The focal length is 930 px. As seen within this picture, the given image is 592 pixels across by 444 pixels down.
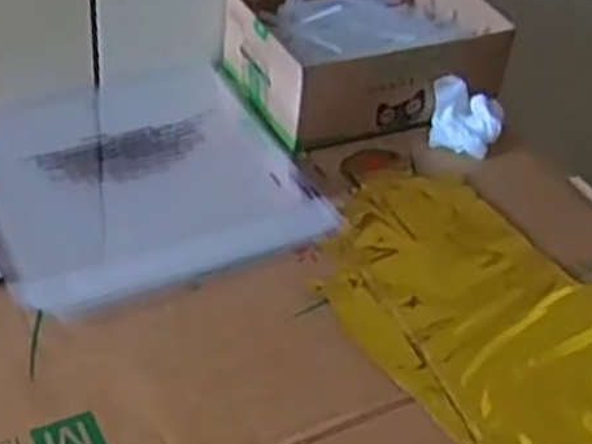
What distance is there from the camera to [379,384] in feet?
1.693

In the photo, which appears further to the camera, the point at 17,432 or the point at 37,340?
the point at 37,340

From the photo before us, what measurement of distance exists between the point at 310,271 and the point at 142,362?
127 millimetres

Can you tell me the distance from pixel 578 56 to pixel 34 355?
0.999m

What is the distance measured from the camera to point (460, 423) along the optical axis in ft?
1.659

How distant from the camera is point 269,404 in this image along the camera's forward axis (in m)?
0.501

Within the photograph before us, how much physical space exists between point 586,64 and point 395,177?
0.752m

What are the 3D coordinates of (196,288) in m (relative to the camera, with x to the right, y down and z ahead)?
(-0.061, 0.041, 0.564)

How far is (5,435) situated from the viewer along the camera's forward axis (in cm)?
47.3

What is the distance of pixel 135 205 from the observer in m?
0.611

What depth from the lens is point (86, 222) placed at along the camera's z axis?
59.4 centimetres

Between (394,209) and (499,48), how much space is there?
0.535 ft

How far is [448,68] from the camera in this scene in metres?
0.696

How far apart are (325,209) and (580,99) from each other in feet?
2.729

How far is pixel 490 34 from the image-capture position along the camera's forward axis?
70.6 cm

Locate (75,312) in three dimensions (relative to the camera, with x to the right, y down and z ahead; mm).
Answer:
(-129, 53, 538)

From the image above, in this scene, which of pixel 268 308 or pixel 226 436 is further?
pixel 268 308

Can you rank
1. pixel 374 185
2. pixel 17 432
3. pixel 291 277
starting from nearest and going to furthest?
1. pixel 17 432
2. pixel 291 277
3. pixel 374 185

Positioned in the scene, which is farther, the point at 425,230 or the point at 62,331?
the point at 425,230

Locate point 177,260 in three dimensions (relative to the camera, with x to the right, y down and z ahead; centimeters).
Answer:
(-7.5, 2.4, 58.0)

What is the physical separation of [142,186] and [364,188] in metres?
0.153

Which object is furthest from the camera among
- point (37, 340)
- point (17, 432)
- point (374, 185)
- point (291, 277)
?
point (374, 185)

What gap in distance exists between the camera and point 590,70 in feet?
4.319
